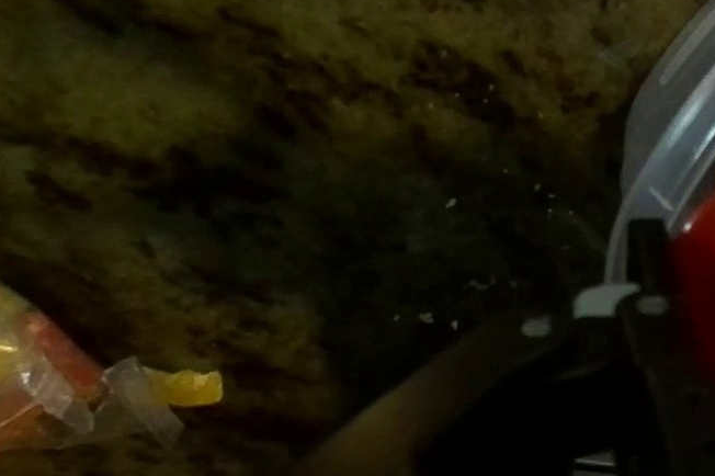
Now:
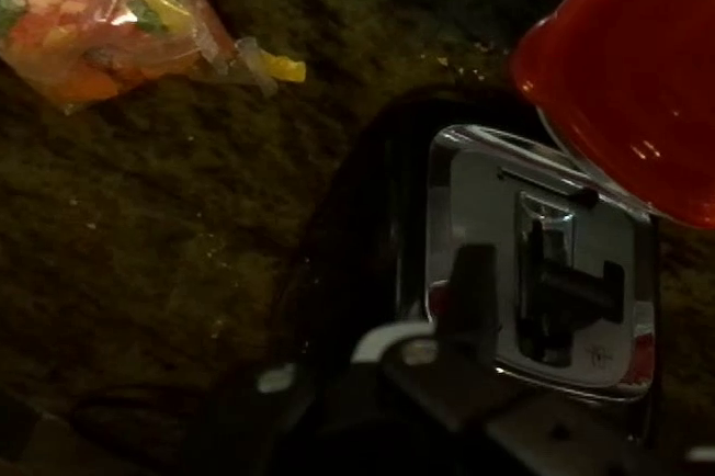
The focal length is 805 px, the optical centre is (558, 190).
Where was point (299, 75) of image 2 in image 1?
[213, 392]
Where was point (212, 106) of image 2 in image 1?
[79, 474]
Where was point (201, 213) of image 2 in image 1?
out of view
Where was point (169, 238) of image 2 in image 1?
out of view
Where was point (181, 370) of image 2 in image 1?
out of view
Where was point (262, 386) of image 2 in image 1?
on the gripper
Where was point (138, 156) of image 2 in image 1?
out of view
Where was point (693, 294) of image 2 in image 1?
out of view
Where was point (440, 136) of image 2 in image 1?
hidden
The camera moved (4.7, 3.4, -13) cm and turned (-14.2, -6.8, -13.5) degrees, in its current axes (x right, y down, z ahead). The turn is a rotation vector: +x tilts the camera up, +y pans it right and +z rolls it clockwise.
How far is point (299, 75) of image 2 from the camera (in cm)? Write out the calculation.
Match in image 1: (213, 392)
Lens distortion: small
With the camera's turn undone = (213, 392) rotated by (14.2, 6.8, 13.5) degrees = (314, 116)
Disparity in y = 116 − 75 = 41 px
Pixels from centre = 116 − 190 = -74 px
Depth = (focal length × move down − pixels from centre × move ahead) ÷ disparity = (805 × 3.4 − (-74) × (-13)) ÷ 41 = (2737 − 962) ÷ 41 = 1775 ÷ 41 = 43.3 cm
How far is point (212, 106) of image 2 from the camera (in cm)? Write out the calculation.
Match in image 1: (79, 474)
Lens distortion: small
With the camera's turn undone = (79, 474) rotated by (14.2, 6.8, 13.5) degrees = (190, 159)
Disparity in y = 159 − 106 = 53 px
Pixels from centre = 159 − 190 = -31 px
Depth = (focal length × move down − pixels from centre × move ahead) ÷ disparity = (805 × 3.4 − (-31) × (-13)) ÷ 53 = (2737 − 403) ÷ 53 = 2334 ÷ 53 = 44.0 cm
